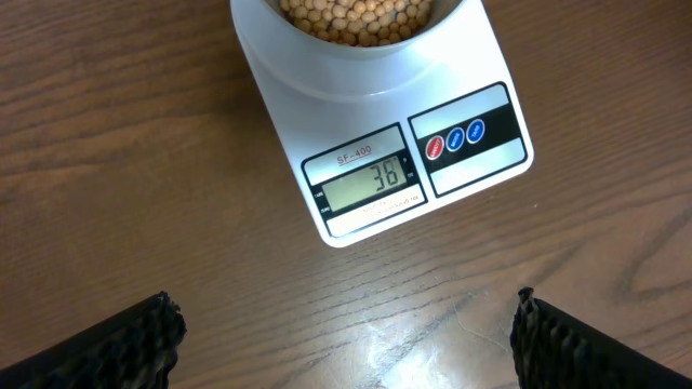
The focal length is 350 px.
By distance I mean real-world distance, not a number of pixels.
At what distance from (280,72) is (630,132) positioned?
0.247 metres

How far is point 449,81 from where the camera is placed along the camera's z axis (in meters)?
0.222

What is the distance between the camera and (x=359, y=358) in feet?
0.794

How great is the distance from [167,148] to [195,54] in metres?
0.067

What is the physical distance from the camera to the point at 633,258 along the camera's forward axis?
24.9 centimetres

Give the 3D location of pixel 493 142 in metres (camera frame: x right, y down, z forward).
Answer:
(0.094, -0.035, 0.228)

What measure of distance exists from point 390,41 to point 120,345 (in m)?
0.185

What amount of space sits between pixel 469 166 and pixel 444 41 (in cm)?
8.0

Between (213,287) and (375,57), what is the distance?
7.13 inches

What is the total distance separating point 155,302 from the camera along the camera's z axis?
88 millimetres

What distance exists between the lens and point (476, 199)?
0.245 m

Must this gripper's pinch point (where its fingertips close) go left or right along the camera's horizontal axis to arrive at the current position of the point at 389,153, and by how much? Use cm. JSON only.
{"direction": "right", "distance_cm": 2.7}

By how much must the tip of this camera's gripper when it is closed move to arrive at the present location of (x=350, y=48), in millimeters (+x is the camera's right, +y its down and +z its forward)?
(2, -110, 86)

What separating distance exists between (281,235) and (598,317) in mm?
232

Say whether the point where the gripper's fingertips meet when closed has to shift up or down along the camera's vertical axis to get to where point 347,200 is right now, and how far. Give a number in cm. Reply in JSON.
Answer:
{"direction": "up", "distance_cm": 3.0}

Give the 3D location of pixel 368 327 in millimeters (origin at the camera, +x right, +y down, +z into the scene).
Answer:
(13, 92, 242)

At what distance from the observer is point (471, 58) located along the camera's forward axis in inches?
8.74

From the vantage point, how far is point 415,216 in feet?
0.797

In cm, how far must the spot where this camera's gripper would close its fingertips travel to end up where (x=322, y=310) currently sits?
15.4

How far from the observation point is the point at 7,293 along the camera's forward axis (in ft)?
0.763

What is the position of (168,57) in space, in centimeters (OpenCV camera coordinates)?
(-12.2, -9.3, 23.6)

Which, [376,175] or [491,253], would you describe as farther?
[491,253]

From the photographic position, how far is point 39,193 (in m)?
0.233

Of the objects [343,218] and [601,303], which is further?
[601,303]

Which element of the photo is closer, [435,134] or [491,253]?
[435,134]
